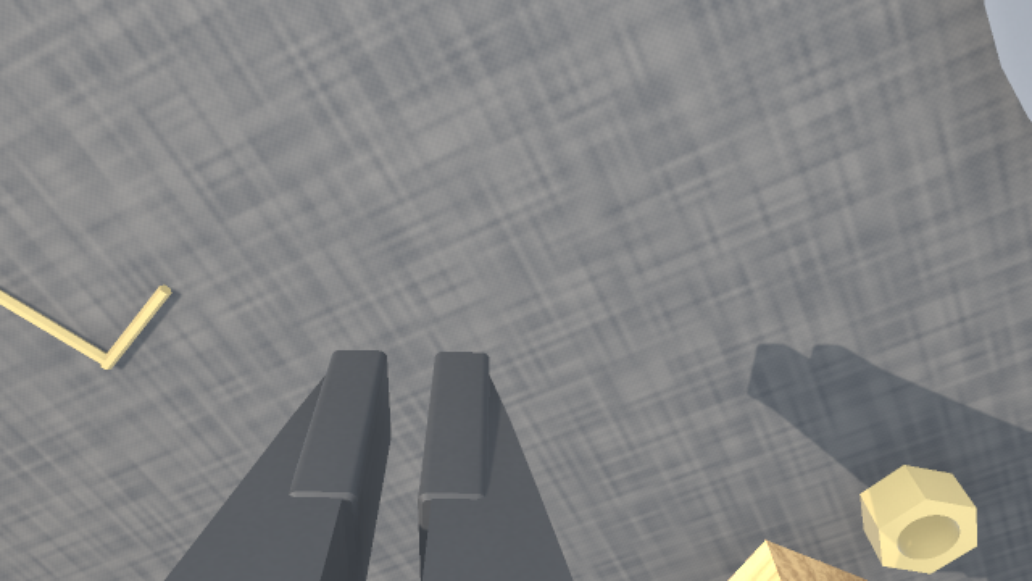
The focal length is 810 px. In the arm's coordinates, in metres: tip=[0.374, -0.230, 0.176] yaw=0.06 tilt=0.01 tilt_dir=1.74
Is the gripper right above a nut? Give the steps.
Nut: pixel (926, 535)
Spot straight below the gripper: (446, 172)
Offset right in the image ≈ 0.136 m
Offset up in the image ≈ -0.103 m
Image right, in the arm's axes = (cos(yaw), sin(yaw)) = (cos(0.06), sin(0.06)) = (0.998, 0.060)
Image up, in the arm's axes = (-sin(yaw), cos(yaw)) = (-0.060, 0.998)
Move = offset right × image right + offset up × image up = 0.136 × (0.998, 0.060) + (-0.103) × (-0.060, 0.998) = (0.142, -0.095) m
Goal = tip + move = (0.374, -0.230) + (0.142, -0.095) = (0.516, -0.325) m
Length of the move = √(0.142² + (-0.095)²) = 0.171 m
Lined up (within 0.02 m)? 0.171 ≥ 0.02, so no
